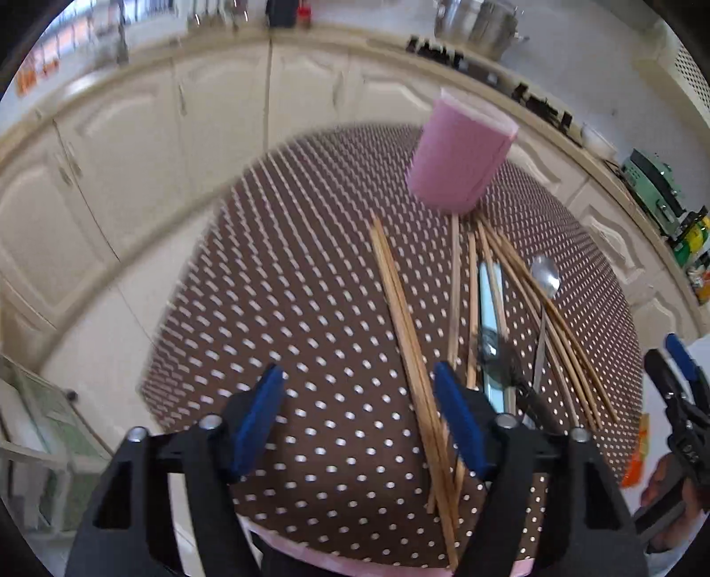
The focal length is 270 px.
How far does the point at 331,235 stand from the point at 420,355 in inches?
4.42

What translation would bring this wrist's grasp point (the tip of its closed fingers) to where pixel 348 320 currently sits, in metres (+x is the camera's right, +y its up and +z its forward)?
(-0.005, 0.020, 0.044)

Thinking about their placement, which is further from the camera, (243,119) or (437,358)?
(243,119)

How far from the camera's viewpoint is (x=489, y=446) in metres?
0.07

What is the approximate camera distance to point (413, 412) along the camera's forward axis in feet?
0.50

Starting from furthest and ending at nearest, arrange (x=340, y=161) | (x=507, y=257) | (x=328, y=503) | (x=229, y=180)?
(x=229, y=180), (x=340, y=161), (x=507, y=257), (x=328, y=503)

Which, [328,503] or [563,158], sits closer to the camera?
[328,503]

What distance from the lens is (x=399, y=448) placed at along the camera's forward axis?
0.14 metres

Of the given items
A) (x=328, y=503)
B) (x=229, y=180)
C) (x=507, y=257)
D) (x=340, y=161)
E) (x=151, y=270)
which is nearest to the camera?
(x=328, y=503)

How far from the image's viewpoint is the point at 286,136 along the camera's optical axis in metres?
1.03

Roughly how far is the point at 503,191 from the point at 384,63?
0.64m

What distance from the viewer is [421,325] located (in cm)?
18.5

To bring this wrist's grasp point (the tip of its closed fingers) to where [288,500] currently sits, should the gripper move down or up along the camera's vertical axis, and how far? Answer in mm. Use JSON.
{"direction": "down", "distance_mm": 71}

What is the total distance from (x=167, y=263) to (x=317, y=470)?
1108 millimetres

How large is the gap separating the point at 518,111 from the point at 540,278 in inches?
23.71

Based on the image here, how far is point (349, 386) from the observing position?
15.2 centimetres

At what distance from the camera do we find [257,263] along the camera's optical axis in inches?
7.16

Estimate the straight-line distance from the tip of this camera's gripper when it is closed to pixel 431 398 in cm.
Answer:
5.6

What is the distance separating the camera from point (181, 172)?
82.9 cm

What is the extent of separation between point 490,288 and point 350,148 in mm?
221

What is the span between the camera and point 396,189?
263 millimetres

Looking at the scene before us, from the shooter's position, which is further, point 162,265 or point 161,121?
point 162,265

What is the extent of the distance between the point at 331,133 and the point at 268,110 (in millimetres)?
976

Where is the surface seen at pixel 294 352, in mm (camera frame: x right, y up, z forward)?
(-37, -33, 157)

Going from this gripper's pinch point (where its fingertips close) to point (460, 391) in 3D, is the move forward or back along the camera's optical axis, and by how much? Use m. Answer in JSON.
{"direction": "back", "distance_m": 0.038}

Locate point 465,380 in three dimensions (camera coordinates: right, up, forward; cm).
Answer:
(7.4, -5.7, 16.9)

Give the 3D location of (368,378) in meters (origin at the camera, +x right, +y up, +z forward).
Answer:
(0.007, -0.048, 0.157)
